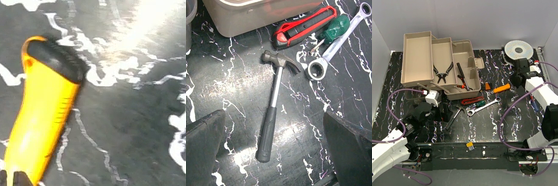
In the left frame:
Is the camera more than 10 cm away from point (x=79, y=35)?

yes

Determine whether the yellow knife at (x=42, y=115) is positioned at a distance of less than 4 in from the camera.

no

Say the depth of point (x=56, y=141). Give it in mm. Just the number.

258

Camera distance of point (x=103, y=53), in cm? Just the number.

23.9

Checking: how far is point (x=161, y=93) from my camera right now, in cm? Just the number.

23.6

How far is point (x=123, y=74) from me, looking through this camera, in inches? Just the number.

9.4

